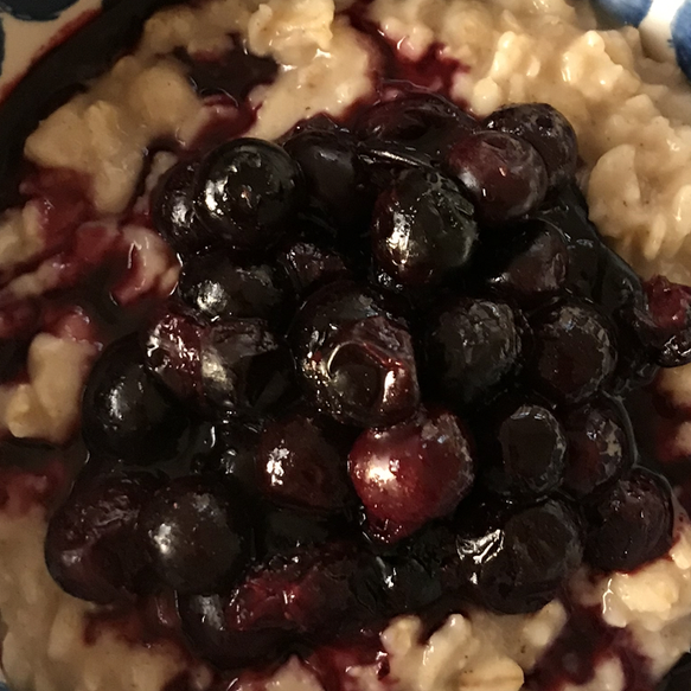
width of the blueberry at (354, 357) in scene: 2 cm
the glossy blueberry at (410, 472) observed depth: 19 cm
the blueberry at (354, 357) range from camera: 19 cm
